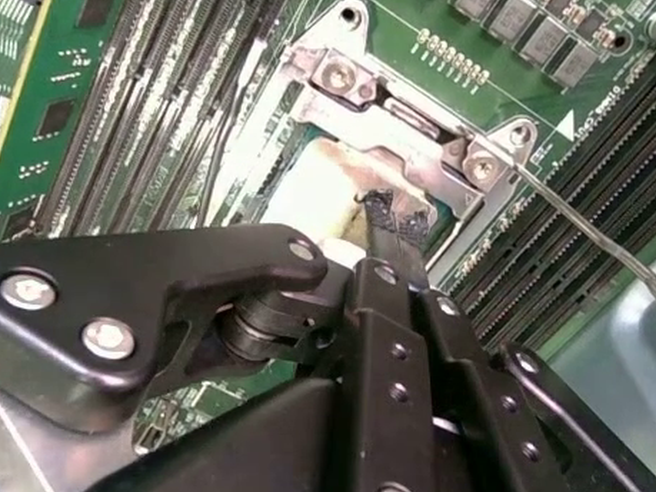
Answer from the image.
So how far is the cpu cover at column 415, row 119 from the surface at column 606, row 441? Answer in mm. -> 91 millimeters
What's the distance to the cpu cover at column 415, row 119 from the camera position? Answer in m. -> 0.152 meters
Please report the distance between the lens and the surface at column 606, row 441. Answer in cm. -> 10.1 centimeters
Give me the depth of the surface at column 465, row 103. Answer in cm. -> 15.5 centimeters
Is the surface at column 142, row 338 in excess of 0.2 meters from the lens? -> no
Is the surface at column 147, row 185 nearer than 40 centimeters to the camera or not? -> yes
